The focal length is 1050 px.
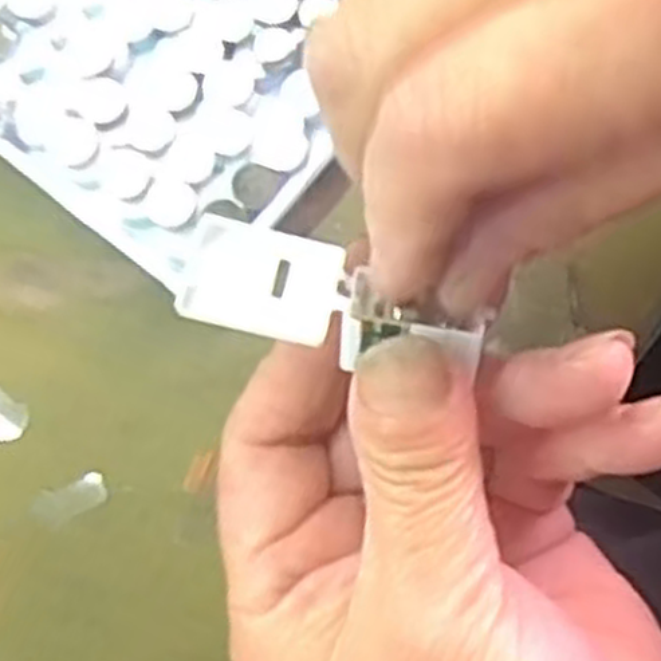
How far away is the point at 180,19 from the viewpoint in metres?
0.27

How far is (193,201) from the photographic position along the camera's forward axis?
0.26 metres

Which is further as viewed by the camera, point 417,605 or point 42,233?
point 42,233

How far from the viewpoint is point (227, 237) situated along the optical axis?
7.70 inches

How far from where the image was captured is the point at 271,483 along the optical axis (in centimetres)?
20.3

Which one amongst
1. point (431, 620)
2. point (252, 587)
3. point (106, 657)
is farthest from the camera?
point (106, 657)

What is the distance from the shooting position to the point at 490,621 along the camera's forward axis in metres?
0.18

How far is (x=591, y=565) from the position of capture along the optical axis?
21.9 centimetres

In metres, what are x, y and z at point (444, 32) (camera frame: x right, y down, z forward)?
(0.017, -0.043, 0.151)

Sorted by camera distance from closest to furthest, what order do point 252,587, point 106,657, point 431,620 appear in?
point 431,620 → point 252,587 → point 106,657

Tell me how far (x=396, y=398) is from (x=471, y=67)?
0.06m

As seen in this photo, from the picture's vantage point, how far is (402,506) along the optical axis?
0.595 ft

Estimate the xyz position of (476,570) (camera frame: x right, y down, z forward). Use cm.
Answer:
(2.5, 4.1, 18.1)

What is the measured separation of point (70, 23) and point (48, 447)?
0.11 m

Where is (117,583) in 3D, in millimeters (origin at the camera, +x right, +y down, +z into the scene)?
(-49, 58, 253)

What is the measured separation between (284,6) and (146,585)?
0.14 metres

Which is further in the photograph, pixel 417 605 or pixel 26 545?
pixel 26 545

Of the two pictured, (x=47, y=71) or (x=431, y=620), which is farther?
(x=47, y=71)

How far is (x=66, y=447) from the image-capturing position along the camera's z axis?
0.853 feet

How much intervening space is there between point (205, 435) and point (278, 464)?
58 mm

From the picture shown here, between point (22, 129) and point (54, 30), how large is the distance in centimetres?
2.8

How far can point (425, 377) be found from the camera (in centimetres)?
18.0
